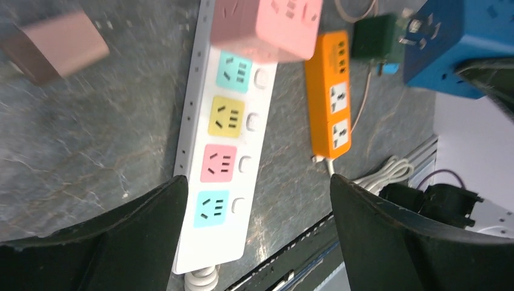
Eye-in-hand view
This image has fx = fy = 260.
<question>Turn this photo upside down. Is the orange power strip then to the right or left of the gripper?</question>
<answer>left</answer>
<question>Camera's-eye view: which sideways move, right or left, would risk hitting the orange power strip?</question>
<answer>right</answer>
